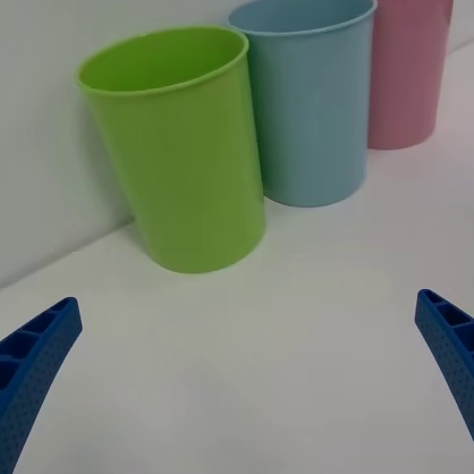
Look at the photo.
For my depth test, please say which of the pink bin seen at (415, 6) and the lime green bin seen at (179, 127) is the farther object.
the pink bin
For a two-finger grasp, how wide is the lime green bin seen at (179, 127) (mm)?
145 mm
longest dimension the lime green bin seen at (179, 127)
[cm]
26.5 cm
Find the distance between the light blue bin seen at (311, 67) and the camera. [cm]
45.0 cm
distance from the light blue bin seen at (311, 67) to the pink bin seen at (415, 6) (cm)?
17.4 cm
